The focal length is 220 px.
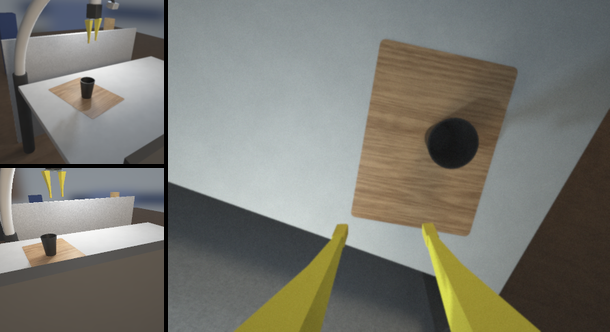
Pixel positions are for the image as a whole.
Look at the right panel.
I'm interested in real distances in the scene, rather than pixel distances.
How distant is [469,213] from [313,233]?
62.0 centimetres

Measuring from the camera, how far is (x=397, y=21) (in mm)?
389

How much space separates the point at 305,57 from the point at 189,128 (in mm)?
260

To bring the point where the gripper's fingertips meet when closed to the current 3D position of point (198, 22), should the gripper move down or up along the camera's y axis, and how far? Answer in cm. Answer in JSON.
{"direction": "up", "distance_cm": 29.7}

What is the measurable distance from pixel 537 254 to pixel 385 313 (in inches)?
39.79

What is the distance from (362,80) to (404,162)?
17.3 cm

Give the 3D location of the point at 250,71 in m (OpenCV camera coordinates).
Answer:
(-0.249, -0.169, 0.403)

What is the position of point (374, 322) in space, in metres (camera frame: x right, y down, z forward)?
(-0.038, 0.418, 0.600)

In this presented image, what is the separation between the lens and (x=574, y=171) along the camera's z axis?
3.689ft

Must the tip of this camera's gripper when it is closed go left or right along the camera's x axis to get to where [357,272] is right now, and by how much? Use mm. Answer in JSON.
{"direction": "left", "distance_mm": 102}

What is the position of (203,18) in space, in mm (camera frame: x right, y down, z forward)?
(-318, -252, 384)

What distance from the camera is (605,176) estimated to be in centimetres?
113.3

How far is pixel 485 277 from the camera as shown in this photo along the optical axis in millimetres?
501

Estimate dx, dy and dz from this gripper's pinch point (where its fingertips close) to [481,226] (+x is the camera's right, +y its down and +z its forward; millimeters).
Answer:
(198, 75, 291)

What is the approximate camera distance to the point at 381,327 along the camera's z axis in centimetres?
59.4

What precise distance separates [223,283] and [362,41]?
626mm

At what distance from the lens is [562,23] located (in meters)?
0.392

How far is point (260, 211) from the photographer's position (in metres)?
0.461

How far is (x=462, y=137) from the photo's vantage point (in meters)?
0.381

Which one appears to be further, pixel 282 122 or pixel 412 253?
pixel 412 253

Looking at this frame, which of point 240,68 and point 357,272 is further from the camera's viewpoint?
point 357,272

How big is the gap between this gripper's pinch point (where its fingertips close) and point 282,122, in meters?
0.339

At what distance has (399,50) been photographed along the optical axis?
1.303 feet

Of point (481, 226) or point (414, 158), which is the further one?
point (481, 226)

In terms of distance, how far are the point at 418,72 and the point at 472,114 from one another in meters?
0.128
